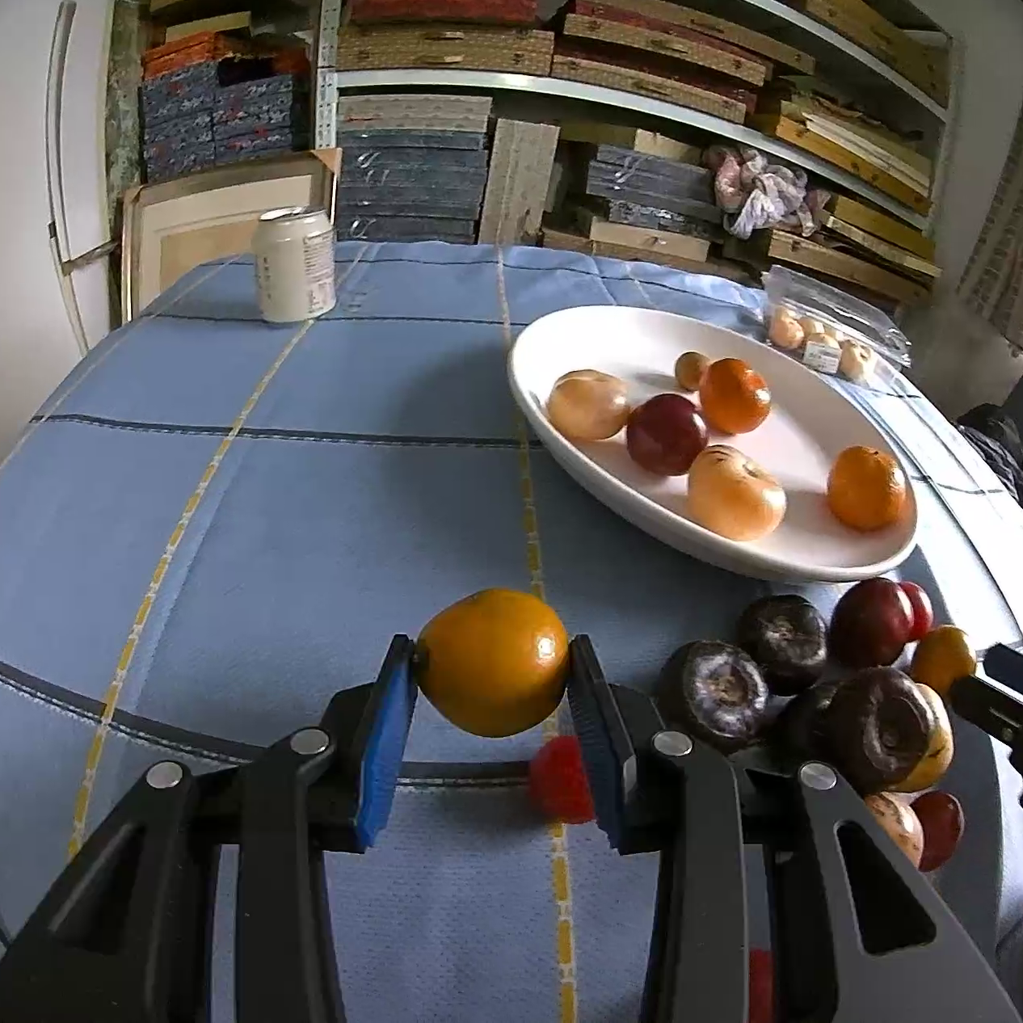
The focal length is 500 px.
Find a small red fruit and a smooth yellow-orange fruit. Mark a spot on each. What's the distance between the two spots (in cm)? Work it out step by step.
Small red fruit: at (560, 779), depth ≈ 12.4 cm
Smooth yellow-orange fruit: at (493, 662), depth ≈ 10.8 cm
Difference in the image plane ≈ 4.4 cm
Depth difference = 12.4 − 10.8 = 1.6 cm
Distance = √(difference in the image plane² + depth difference²) = √(4.4² + 1.6²) = 4.7 cm
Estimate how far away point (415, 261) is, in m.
0.490
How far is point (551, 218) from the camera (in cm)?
125.0
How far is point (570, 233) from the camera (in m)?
1.208
